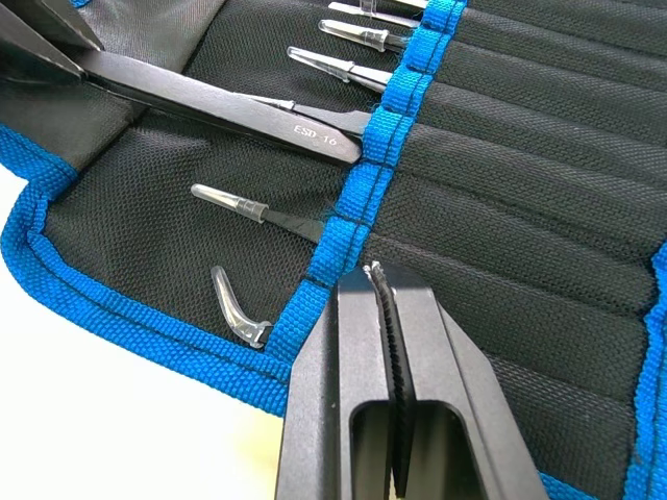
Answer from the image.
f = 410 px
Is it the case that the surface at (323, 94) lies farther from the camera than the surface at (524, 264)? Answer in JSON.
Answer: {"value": true}
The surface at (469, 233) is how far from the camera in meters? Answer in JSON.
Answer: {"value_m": 0.109}
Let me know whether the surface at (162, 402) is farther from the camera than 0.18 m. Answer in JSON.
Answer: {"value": false}
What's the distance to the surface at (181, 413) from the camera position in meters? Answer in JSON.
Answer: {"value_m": 0.104}
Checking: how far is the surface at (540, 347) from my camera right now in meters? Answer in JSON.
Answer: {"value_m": 0.098}
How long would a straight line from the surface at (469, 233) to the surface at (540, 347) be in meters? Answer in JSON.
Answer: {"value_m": 0.033}
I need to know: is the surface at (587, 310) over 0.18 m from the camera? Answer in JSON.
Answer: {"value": false}
